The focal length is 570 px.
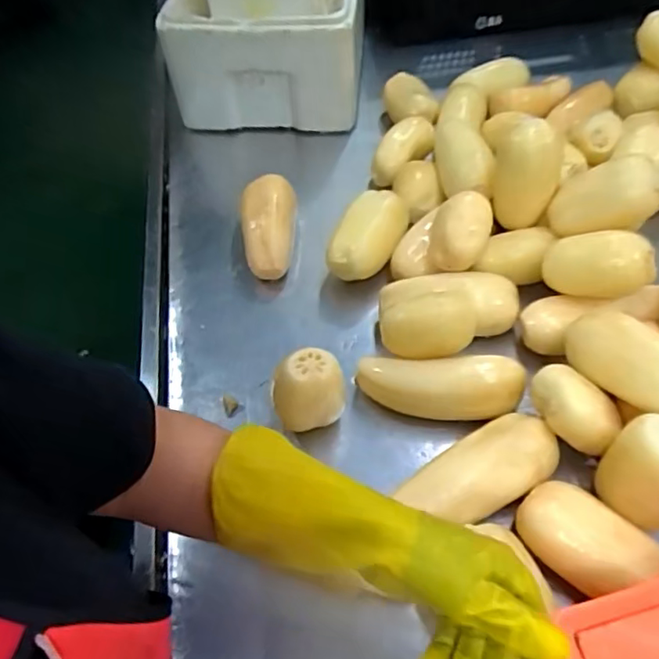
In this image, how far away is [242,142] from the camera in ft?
3.131

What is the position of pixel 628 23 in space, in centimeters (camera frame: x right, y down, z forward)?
(54.9, -56.3, 105.1)

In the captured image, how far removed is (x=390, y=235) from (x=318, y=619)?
44.2 cm

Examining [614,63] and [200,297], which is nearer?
[200,297]

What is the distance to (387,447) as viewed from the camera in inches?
24.36

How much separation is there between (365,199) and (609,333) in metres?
0.348

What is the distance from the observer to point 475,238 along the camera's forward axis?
0.665 metres

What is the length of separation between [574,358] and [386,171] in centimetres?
39.3

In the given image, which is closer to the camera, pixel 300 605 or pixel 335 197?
pixel 300 605

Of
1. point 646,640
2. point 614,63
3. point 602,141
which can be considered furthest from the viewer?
point 614,63

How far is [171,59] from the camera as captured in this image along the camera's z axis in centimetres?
85.0

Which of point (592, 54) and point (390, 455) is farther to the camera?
point (592, 54)

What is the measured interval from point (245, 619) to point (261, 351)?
0.298 m

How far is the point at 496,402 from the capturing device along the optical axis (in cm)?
58.4

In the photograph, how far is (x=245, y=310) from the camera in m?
0.742

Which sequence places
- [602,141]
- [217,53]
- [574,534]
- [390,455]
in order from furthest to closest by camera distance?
[217,53] → [602,141] → [390,455] → [574,534]

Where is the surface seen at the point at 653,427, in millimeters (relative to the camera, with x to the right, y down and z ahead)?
(274, 83, 477)

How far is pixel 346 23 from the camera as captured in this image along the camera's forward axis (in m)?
0.798

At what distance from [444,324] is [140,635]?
0.409 metres

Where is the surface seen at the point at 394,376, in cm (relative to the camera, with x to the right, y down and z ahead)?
(7.0, 5.1, 61.0)

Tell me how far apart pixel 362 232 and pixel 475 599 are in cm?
48.8

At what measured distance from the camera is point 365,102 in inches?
37.99

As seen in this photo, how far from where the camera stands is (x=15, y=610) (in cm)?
21.1
